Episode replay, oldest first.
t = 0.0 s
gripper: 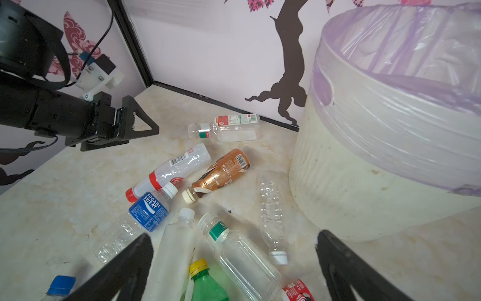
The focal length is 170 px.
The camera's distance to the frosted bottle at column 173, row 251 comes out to 300 mm.
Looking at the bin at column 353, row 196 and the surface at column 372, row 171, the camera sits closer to the surface at column 372, row 171.
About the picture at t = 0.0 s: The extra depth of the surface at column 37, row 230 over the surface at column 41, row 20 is 190 mm.
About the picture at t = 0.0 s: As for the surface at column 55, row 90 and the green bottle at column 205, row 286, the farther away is the green bottle at column 205, row 286.
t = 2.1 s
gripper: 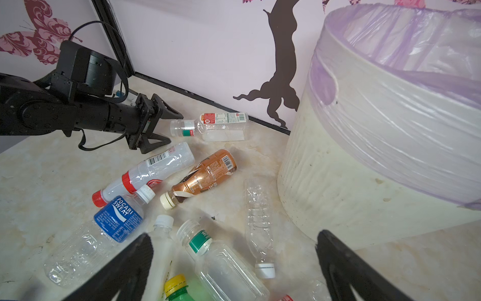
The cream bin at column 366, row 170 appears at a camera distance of 173 mm.
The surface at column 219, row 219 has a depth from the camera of 350 mm.
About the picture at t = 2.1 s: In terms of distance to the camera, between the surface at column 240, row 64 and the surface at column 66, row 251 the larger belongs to the surface at column 240, row 64.
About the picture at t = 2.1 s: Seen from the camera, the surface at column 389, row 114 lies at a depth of 134 mm.
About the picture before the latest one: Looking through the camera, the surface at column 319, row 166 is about 259 mm away.
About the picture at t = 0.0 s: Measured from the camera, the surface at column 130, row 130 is 259 mm away.
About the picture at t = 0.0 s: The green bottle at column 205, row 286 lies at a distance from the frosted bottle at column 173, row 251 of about 76 mm.
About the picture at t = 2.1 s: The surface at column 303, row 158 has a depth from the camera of 253 mm.
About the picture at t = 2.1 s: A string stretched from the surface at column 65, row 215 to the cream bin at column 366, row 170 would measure 503 mm.
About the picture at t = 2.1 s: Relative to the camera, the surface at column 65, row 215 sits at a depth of 328 mm.
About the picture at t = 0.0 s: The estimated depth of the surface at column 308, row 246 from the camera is 344 mm.
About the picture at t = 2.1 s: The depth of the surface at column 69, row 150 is 413 mm.
